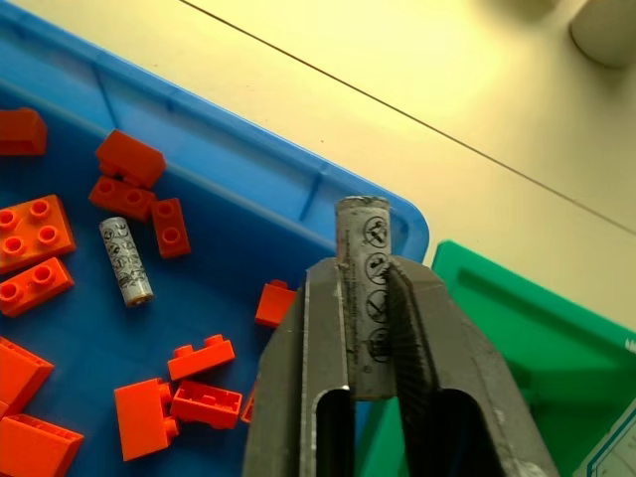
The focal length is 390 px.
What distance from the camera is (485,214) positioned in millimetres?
266

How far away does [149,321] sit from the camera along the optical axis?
0.635 feet

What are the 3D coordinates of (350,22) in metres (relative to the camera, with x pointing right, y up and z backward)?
(0.028, 0.162, -0.291)

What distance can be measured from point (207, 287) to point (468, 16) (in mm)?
305

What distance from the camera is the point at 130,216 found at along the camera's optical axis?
20.7 cm

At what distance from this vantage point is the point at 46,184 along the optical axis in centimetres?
20.7

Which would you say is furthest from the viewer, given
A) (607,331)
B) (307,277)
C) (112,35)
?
(112,35)

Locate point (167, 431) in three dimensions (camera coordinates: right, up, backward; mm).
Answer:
(-64, -86, -172)

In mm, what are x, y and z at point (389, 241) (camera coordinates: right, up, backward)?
(19, -1, -97)

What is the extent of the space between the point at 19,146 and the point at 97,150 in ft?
0.14

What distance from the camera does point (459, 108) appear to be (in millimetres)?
290

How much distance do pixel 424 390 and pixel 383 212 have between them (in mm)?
48

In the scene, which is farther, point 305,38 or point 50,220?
point 305,38

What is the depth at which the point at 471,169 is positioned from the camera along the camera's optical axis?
276 mm

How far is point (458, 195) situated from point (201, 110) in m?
0.18

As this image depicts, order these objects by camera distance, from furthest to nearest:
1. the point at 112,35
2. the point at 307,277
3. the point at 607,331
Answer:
the point at 112,35 > the point at 607,331 > the point at 307,277

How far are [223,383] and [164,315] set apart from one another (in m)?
0.04

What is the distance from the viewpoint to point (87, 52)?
0.18m

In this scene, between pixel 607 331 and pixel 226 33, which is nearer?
pixel 607 331

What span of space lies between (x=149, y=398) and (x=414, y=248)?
136 millimetres

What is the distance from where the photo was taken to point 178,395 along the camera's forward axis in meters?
0.17

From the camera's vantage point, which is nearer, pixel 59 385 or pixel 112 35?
pixel 59 385

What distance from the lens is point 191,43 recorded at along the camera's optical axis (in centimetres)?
25.3
